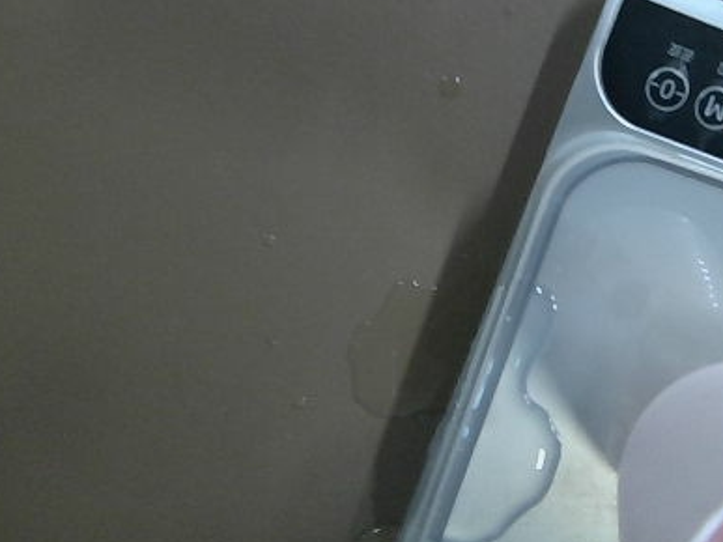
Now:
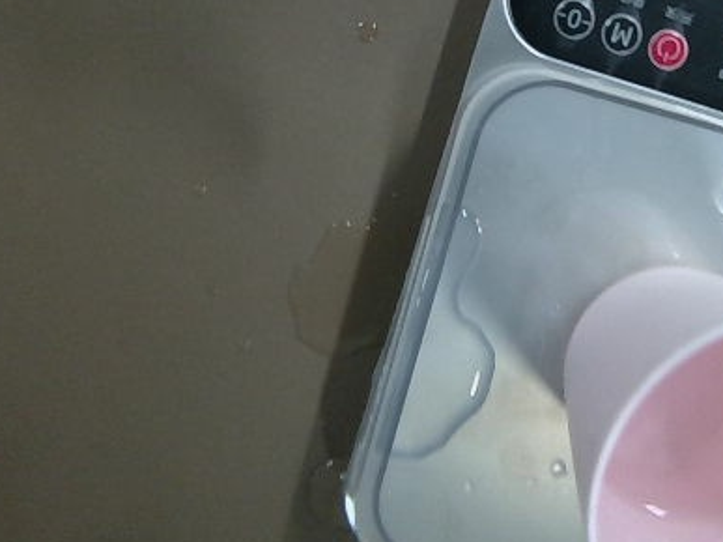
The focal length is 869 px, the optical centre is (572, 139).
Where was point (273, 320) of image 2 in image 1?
[331, 382]
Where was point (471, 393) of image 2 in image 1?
[533, 483]
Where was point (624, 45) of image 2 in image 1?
[718, 120]
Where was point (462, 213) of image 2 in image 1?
[537, 290]
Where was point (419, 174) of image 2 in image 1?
[492, 240]
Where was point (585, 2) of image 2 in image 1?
[680, 73]
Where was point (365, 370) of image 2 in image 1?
[421, 441]
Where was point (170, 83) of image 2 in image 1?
[246, 130]
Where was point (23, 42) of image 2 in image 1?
[101, 80]
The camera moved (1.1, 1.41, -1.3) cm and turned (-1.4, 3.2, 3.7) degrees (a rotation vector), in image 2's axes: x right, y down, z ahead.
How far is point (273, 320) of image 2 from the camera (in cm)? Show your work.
Match in image 1: (331, 382)
Lens distortion: small
Without the rotation = (331, 382) rotated by (1.4, -3.2, -3.7) degrees = (296, 380)
Shift in y = 380 - 320 = 60 px
Pixels from centre = 380 - 139 = 241 px
Depth = (focal length * move down - pixels from centre * move ahead) / shift = (869 * 1.41 - 241 * (-1.3)) / 60 = (1225.29 - (-313.3)) / 60 = 1538.59 / 60 = 25.6 cm
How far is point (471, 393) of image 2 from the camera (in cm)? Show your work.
Match in image 1: (533, 483)
Lens distortion: small
Without the rotation = (533, 483) rotated by (1.4, -3.2, -3.7) degrees = (506, 463)
Shift in y = 463 - 393 = 70 px
Pixels from centre = 463 - 139 = 324 px
Depth = (focal length * move down - pixels from centre * move ahead) / shift = (869 * 1.41 - 324 * (-1.3)) / 70 = (1225.29 - (-421.2)) / 70 = 1646.49 / 70 = 23.5 cm
